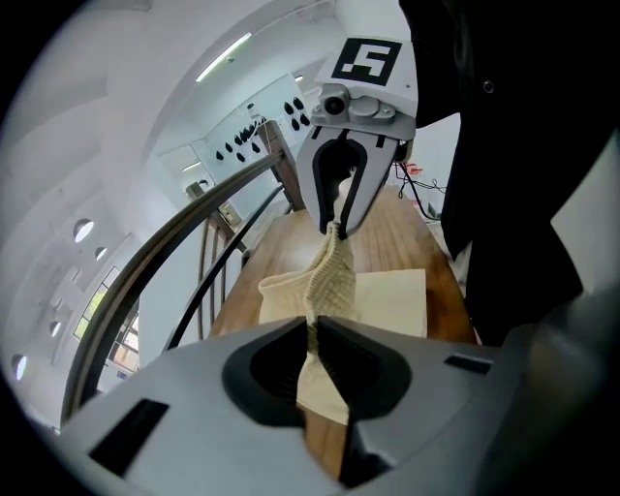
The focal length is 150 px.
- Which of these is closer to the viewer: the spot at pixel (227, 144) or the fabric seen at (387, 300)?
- Going with the fabric seen at (387, 300).
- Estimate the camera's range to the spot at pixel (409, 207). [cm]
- 39.5 centimeters, roughly.
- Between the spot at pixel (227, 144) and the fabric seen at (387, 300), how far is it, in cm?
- Close to 423.6 centimeters.
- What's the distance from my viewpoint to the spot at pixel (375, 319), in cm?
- 22.0 centimeters.
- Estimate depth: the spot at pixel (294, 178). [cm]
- Its depth is about 125.1 centimeters.
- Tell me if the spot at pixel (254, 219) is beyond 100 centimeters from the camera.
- No
